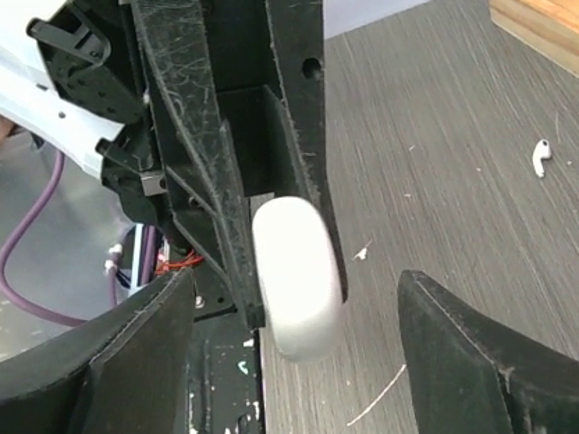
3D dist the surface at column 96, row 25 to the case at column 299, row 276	220 mm
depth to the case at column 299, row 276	142 mm
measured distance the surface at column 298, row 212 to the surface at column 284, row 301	25 mm
